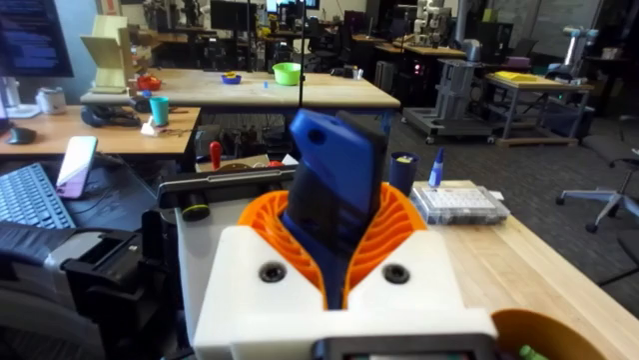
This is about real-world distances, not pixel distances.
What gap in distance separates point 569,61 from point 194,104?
414.0cm

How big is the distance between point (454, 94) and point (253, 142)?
2.36m

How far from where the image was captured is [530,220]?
8.040ft

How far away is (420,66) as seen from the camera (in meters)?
4.59

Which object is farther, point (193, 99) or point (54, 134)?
point (193, 99)

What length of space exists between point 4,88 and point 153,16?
300.1 centimetres

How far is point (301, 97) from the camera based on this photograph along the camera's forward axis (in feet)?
7.25

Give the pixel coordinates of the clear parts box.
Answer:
(459, 203)

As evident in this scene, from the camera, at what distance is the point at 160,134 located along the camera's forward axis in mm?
1523

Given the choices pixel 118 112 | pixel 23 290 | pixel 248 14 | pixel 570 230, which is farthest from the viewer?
pixel 248 14

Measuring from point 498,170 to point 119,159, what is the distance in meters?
3.05

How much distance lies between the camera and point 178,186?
254 millimetres

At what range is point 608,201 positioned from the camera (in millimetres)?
2658

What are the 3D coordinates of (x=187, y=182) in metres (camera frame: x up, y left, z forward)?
(-0.005, 0.096, 0.258)

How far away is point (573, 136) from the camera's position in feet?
13.18

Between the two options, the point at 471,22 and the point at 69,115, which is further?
the point at 471,22

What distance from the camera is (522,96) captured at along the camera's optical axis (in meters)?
4.36

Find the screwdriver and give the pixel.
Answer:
(334, 195)

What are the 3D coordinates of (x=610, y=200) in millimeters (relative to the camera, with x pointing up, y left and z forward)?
(-175, -1949, 2477)
